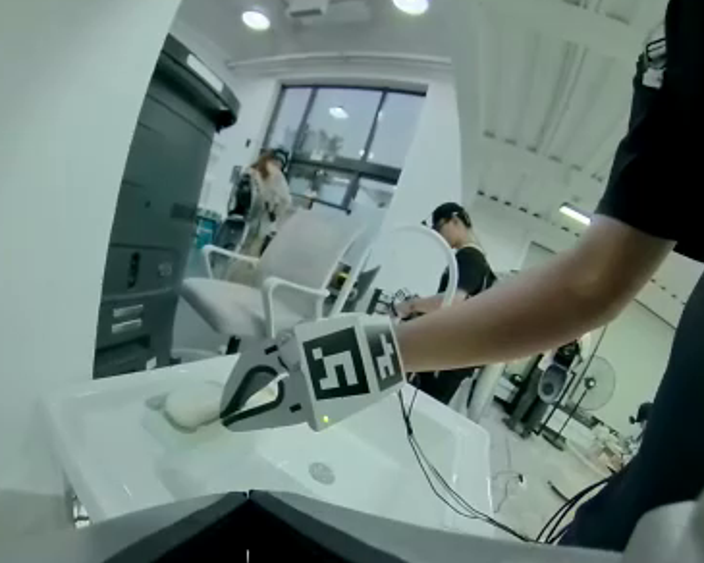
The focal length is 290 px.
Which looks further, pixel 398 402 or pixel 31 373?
pixel 398 402

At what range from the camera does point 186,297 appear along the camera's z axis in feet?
3.157

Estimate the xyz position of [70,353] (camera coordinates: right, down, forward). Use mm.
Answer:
(-274, 62, 193)

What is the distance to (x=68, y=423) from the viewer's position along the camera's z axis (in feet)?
0.512

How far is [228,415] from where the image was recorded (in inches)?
10.85

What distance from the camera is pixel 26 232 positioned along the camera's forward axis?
0.454 ft

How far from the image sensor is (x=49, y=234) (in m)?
0.157

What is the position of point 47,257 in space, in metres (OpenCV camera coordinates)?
(-0.245, -0.035, 0.159)

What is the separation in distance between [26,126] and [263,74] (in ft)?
25.679

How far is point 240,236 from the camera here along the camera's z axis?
221.8 cm

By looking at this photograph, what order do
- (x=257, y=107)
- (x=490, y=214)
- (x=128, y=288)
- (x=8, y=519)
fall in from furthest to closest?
(x=257, y=107) → (x=490, y=214) → (x=128, y=288) → (x=8, y=519)

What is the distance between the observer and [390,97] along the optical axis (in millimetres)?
5669

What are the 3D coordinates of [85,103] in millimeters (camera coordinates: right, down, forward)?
(-193, -160, 159)

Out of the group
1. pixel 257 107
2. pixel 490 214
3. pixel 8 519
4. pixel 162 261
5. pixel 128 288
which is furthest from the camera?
pixel 257 107

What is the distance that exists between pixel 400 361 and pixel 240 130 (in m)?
7.364

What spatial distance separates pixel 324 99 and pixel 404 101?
1.694 m

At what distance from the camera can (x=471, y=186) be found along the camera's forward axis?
435.7cm

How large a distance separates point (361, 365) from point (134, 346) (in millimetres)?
686

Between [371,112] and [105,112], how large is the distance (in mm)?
6493

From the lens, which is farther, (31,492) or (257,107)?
(257,107)

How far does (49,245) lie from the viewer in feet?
0.522

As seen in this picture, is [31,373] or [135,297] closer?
[31,373]

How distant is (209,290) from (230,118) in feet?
1.997
